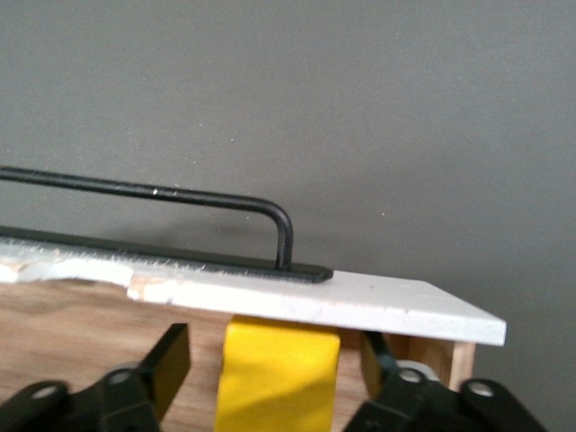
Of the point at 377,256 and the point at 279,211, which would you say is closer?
the point at 279,211

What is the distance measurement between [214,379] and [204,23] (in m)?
0.291

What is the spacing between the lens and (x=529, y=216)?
1.042ft

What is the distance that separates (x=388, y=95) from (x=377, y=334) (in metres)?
0.240

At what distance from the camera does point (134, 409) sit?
9.0cm

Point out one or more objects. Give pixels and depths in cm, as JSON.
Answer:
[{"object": "yellow block", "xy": [281, 369], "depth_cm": 14.5}]

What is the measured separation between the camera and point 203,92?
12.24 inches

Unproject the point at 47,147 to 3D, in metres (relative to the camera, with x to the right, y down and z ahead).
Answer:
(-0.219, -0.063, 0.310)

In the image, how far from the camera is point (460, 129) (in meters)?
0.315

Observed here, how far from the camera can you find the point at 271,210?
0.160m

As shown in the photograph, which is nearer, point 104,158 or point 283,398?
point 283,398

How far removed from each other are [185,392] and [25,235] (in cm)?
11.5

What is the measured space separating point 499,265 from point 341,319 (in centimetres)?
25.7

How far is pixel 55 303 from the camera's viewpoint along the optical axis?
18.9 centimetres

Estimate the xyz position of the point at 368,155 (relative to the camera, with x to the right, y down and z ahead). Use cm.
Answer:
(7.0, -5.6, 31.4)

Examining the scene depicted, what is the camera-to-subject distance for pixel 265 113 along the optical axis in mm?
312

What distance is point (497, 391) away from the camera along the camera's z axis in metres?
0.098
